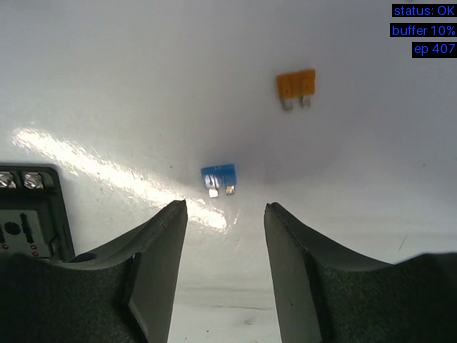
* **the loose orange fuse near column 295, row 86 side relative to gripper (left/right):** Right.
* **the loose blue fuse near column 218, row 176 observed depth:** 0.16 m.
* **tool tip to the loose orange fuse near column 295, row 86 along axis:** 0.04 m.
